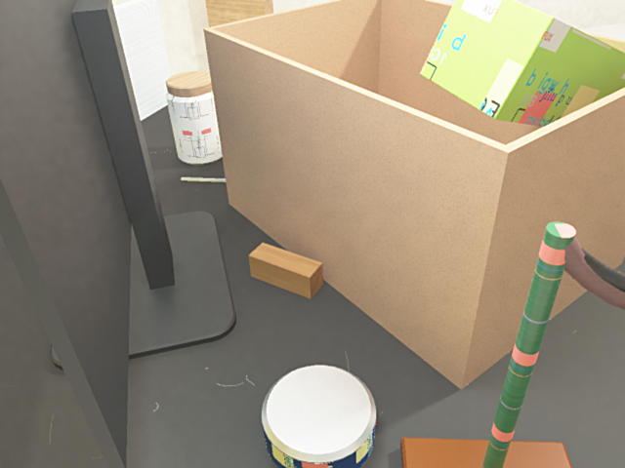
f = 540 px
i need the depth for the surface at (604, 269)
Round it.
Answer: 26 cm
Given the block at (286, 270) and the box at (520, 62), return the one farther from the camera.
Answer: The block
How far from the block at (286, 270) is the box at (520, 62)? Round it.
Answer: 29 cm
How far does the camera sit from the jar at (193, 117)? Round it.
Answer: 74 cm
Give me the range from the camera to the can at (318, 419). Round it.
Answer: 39 cm
